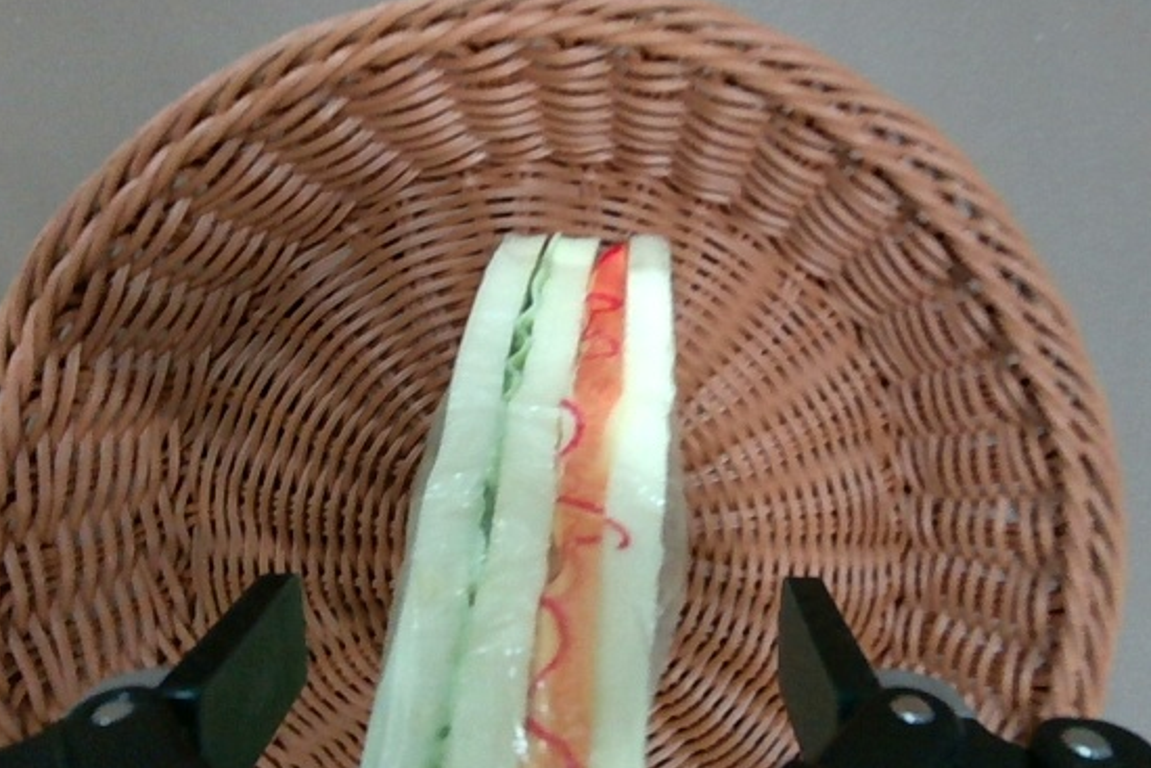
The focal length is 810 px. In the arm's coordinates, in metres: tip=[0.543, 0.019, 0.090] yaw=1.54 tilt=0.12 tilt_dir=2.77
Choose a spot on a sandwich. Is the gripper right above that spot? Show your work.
Sandwich: at (540, 549)
Where the gripper would land: (548, 588)
Error right in the image ~ -0.001 m
Error up in the image ~ 0.010 m
Image right, in the arm's axes = (cos(yaw), sin(yaw)) = (cos(1.54), sin(1.54)) = (0.031, 1.000)
Image up, in the arm's axes = (-sin(yaw), cos(yaw)) = (-1.000, 0.031)
Move = error right * image right + error up * image up = -0.001 * (0.031, 1.000) + 0.010 * (-1.000, 0.031) = (-0.010, -0.001) m
Goal = tip + move = (0.543, 0.019) + (-0.010, -0.001) = (0.533, 0.018) m
Length of the move = sqrt((-0.010)**2 + (-0.001)**2) = 0.010 m
Lined up (within 0.02 m)? 0.010 < 0.02, so yes
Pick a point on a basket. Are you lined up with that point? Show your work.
Basket: at (875, 319)
Where the gripper would land: (548, 588)
Error right in the image ~ 0.093 m
Error up in the image ~ 0.050 m
Image right, in the arm's axes = (cos(yaw), sin(yaw)) = (cos(1.54), sin(1.54)) = (0.031, 1.000)
Image up, in the arm's axes = (-sin(yaw), cos(yaw)) = (-1.000, 0.031)
Move = error right * image right + error up * image up = 0.093 * (0.031, 1.000) + 0.050 * (-1.000, 0.031) = (-0.047, 0.095) m
Goal = tip + move = (0.543, 0.019) + (-0.047, 0.095) = (0.496, 0.114) m
Length of the move = sqrt((-0.047)**2 + 0.095**2) = 0.106 m
Lined up (within 0.02 m)? 0.106 >= 0.02, so no
